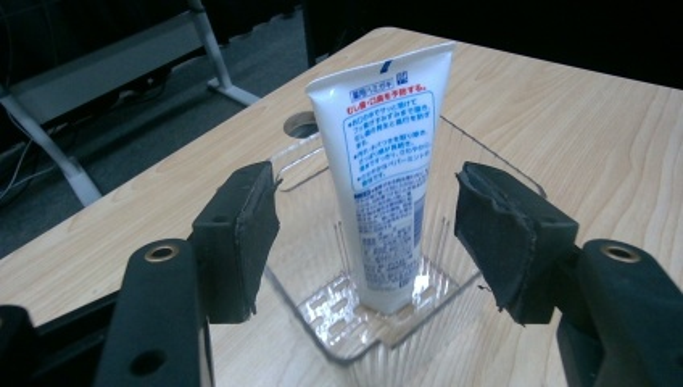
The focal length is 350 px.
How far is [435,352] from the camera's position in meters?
0.192

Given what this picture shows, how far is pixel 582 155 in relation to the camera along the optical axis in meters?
0.299

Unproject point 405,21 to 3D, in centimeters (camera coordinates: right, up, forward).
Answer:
(17.1, 44.7, 90.7)

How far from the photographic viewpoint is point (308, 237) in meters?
0.216

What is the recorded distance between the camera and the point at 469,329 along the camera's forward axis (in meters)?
0.210

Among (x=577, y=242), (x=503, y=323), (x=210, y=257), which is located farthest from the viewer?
(x=577, y=242)

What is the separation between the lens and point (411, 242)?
18.0cm

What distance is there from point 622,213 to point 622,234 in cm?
2.1

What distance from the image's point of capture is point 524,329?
20.5 centimetres

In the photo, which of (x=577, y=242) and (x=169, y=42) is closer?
(x=577, y=242)

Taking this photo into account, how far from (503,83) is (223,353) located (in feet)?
1.262

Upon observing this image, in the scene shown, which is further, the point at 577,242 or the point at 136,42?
the point at 136,42

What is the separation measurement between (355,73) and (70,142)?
1.897 m

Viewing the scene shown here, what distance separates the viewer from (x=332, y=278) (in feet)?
0.795

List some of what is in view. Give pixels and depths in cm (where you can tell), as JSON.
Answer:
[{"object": "clear square plastic container", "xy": [331, 315]}, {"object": "white tube", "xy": [382, 162], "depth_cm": 14.7}]

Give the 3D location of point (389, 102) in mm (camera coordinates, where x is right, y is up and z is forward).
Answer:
(19, 35, 135)

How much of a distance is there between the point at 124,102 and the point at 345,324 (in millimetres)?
1970

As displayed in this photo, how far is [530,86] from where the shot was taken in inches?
15.07
